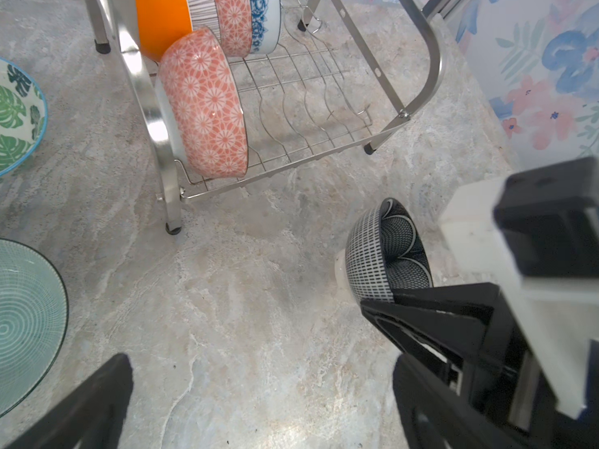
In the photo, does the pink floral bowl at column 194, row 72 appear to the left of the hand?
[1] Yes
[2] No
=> 1
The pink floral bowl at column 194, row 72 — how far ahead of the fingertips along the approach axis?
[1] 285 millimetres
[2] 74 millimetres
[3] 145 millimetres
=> 3
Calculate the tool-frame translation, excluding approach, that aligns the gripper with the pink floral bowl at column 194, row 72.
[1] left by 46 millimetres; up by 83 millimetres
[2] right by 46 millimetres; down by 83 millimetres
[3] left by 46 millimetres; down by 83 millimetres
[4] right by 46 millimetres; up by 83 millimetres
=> 1
